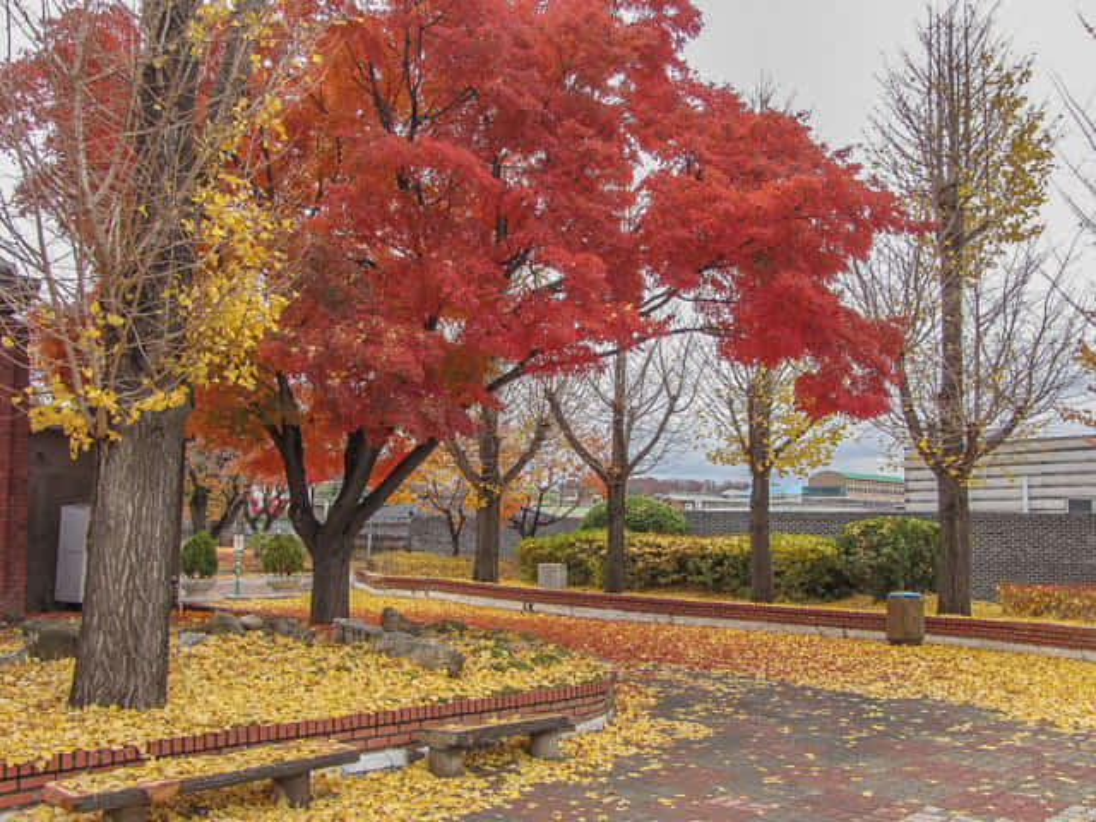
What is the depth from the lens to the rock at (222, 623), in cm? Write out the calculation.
Opposite edges: (205, 626), (242, 626)
True size parallel to the image plane ~ 38.1 cm
Size in the image = 242 - 205 = 37 px
Focal length ~ 990 px
Depth = focal length * true size / size in the image = 990 * 38.1 / 37 = 1019.4 cm
